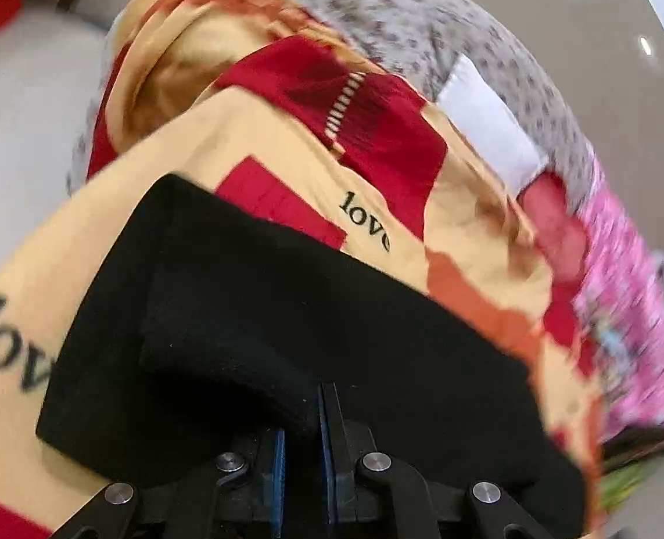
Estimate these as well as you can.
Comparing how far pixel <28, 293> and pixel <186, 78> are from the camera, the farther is pixel <186, 78>.
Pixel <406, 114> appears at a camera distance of thirty-six centimetres.
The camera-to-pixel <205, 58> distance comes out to thirty-four centimetres.
